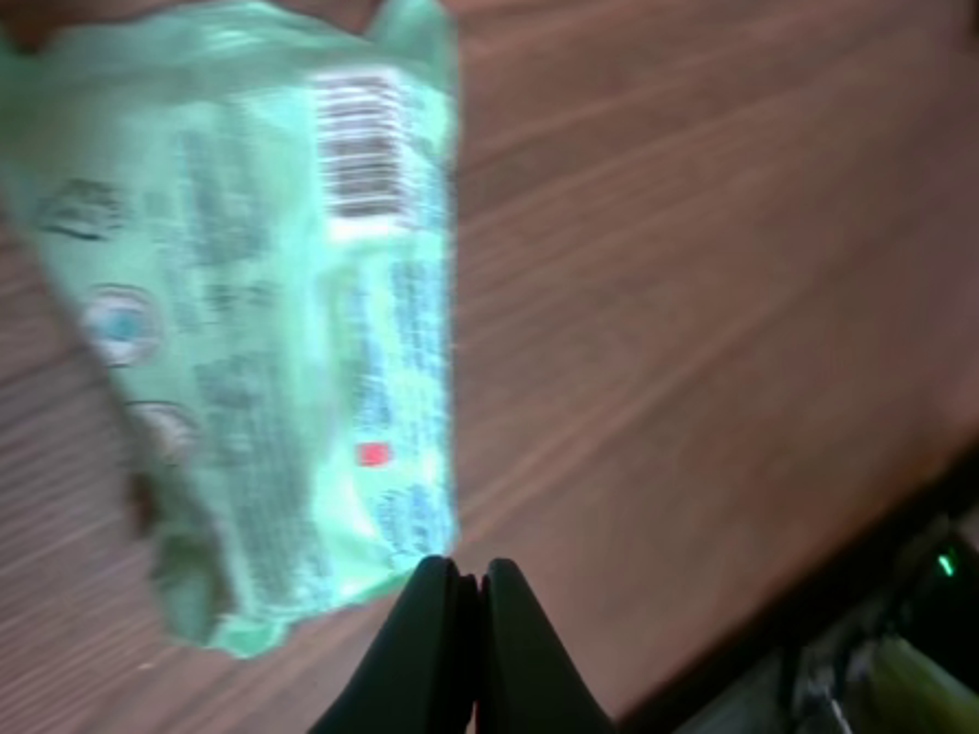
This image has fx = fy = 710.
Prompt: Working leftmost-first in the camera view, which should be grasped before the other, the barcode or the green wipes pack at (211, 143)?
[A] the green wipes pack
[B] the barcode
Response: [A]

Prompt: If the picture were rotated 90 degrees to the left, would the barcode sit below or above the green wipes pack?
[A] below
[B] above
Response: [B]

